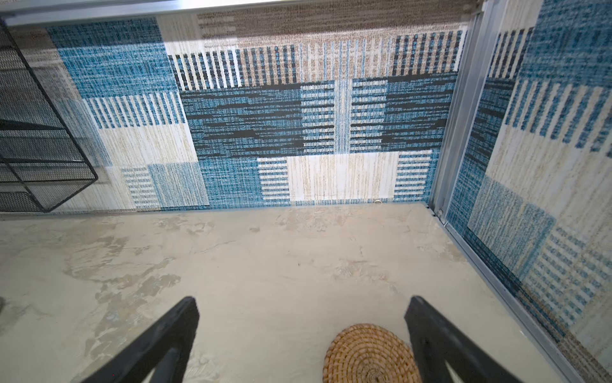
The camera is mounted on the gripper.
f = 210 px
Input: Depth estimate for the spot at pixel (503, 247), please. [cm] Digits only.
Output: 35
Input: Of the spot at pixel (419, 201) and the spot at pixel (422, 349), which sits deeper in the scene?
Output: spot at pixel (419, 201)
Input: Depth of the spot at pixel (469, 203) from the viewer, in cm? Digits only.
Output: 43
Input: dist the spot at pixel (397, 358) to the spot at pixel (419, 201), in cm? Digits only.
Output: 37
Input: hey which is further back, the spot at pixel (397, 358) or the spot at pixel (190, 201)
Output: spot at pixel (190, 201)
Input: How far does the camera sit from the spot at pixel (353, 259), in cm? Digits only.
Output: 37
